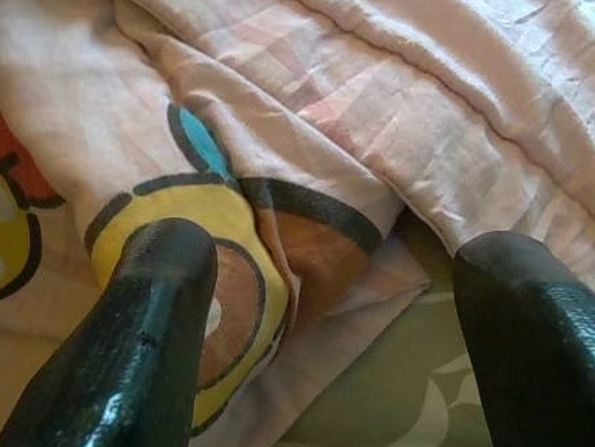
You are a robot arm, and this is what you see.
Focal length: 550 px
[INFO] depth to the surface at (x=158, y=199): 15.9 centimeters
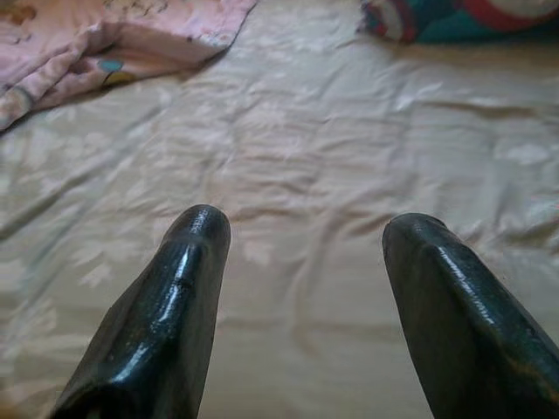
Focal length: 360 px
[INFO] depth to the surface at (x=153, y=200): 45.4 centimeters
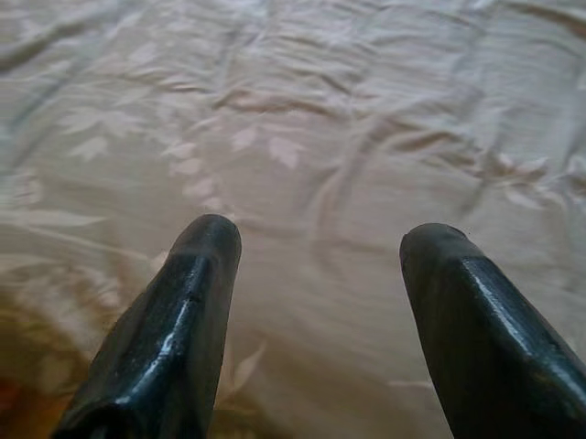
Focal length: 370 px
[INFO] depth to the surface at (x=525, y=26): 51.1 centimeters
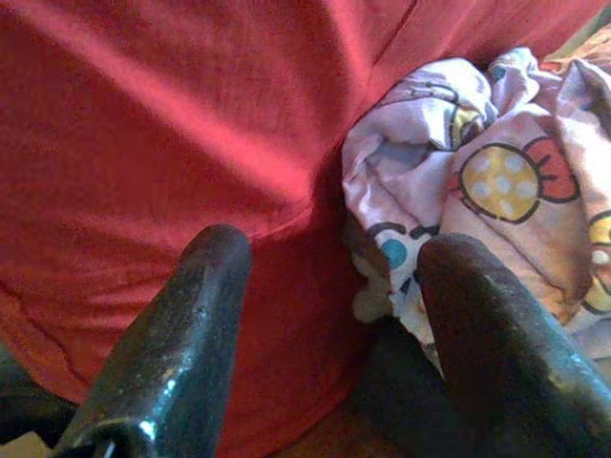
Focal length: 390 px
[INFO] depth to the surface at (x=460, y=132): 35.5 centimeters
